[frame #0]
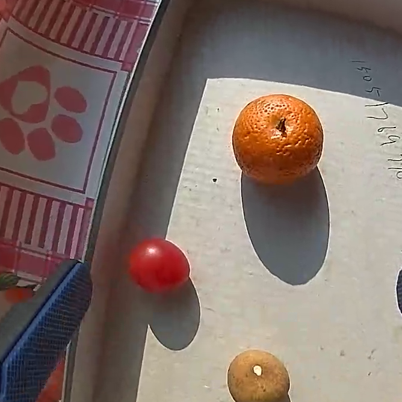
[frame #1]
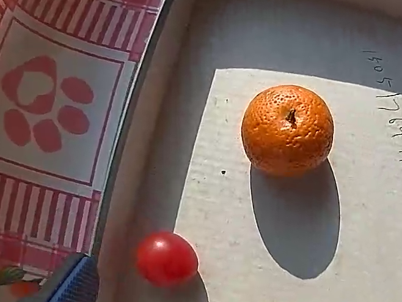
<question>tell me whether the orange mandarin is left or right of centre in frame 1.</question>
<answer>right</answer>
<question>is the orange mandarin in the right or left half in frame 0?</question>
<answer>right</answer>
